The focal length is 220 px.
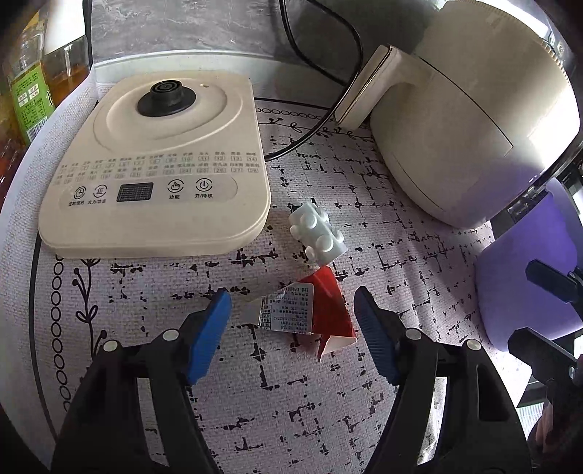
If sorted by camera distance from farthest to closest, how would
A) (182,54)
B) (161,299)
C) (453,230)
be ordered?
(453,230), (182,54), (161,299)

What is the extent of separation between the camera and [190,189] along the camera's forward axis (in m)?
0.122

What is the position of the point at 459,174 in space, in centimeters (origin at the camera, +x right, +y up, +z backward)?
(16.3, 5.7, -16.6)

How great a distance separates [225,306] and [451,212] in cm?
23.9

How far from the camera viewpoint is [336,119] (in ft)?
0.723

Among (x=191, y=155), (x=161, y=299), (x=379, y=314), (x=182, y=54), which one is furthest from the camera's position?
(x=182, y=54)

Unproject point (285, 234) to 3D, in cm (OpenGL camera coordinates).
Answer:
(-0.4, 0.0, -16.0)

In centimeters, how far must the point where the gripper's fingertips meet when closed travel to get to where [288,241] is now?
4.1

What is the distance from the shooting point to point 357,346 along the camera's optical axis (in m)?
0.135

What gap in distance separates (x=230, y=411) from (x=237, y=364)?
3.0cm

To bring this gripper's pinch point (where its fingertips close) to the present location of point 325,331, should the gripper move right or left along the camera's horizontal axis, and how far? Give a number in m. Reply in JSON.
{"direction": "right", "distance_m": 0.019}

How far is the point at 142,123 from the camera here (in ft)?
0.447

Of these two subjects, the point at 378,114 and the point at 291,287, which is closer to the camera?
the point at 291,287

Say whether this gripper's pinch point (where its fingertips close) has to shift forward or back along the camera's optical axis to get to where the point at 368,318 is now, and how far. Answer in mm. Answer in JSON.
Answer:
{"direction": "back", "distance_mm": 40}

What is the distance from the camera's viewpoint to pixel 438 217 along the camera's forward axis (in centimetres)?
21.5

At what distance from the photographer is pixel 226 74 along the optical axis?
20.6cm

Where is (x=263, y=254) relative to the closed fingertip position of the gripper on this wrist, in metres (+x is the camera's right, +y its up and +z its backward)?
(-0.018, 0.021, -0.017)

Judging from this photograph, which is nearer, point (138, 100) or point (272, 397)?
point (272, 397)

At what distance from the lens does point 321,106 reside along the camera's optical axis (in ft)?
0.916

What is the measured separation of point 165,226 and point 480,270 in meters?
0.321

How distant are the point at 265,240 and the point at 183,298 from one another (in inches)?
2.64

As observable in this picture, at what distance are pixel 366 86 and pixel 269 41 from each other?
0.138 metres

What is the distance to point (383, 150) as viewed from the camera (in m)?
0.235

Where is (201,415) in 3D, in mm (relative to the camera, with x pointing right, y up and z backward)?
(-50, -101, -87)

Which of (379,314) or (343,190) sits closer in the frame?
(379,314)

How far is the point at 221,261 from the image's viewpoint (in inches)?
5.40
